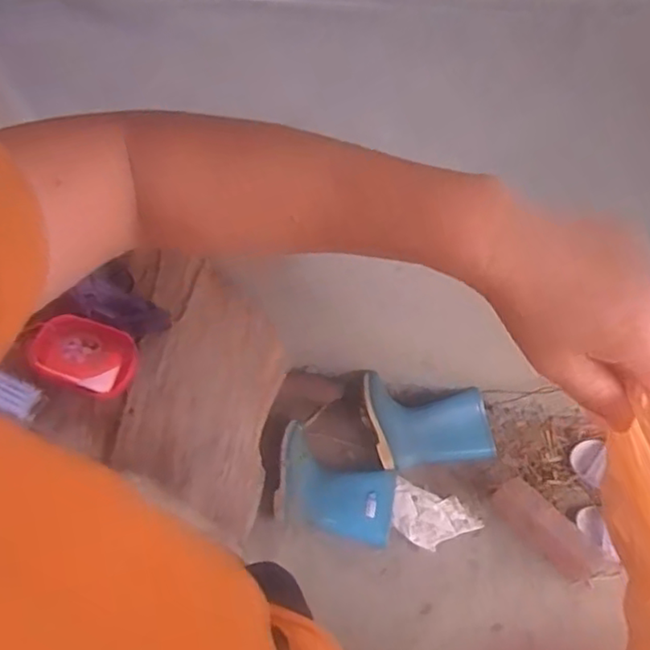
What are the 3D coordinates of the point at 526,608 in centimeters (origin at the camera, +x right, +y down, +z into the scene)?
(38.5, 54.2, 123.1)

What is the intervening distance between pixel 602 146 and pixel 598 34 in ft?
0.49

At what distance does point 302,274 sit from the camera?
1.19 metres

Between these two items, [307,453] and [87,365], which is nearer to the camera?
[87,365]

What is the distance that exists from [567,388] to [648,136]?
0.62 m

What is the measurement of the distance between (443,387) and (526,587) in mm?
428

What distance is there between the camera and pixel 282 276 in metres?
1.20

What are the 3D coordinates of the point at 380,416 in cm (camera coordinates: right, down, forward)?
(12.0, 19.5, 137.8)

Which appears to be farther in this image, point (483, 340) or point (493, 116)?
point (483, 340)

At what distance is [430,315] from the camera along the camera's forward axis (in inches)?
49.91

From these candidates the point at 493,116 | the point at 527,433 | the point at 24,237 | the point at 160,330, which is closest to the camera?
the point at 24,237

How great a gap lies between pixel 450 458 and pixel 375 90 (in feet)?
2.67

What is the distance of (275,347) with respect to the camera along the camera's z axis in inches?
42.95

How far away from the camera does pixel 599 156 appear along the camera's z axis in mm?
826

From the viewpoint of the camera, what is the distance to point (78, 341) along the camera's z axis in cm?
85.2

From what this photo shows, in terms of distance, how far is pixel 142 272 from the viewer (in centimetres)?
93.8

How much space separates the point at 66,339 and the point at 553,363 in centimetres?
70.8

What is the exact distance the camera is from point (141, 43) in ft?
2.63

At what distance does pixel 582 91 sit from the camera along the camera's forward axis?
2.522 feet

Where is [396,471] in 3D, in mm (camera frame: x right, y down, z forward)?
(149, 305, 1343)

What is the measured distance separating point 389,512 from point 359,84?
2.788ft

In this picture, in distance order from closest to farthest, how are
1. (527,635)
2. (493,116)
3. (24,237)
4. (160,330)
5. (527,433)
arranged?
(24,237) → (493,116) → (160,330) → (527,635) → (527,433)

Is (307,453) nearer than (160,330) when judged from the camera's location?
No
